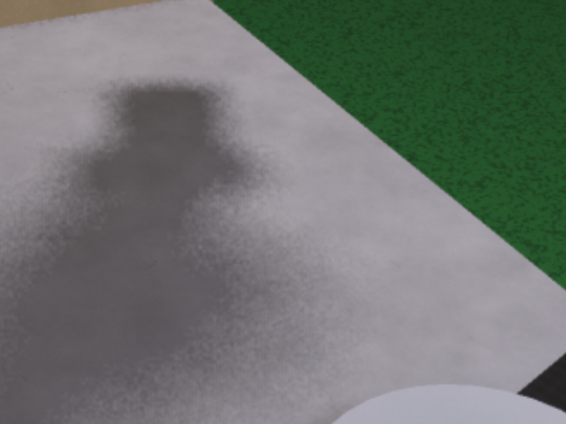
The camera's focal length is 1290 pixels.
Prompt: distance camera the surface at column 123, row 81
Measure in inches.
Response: Maybe 40.9 in.

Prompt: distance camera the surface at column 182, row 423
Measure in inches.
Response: Maybe 28.0 in.

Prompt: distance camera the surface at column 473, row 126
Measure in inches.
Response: Maybe 115.0 in.

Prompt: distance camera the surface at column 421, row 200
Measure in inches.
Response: Maybe 36.3 in.

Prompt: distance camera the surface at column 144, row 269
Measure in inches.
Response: Maybe 32.6 in.

